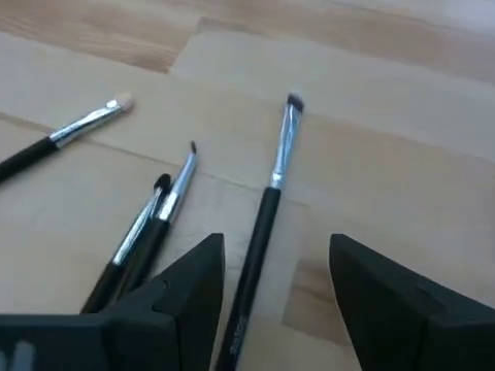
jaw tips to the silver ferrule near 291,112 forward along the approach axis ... 5.1 centimetres.
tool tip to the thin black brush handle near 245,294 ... 2.0 centimetres.
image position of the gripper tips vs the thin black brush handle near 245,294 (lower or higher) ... Higher.
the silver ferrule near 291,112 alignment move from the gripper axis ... 0.9 centimetres right, 3.5 centimetres up.
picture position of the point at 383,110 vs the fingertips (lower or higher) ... Higher.
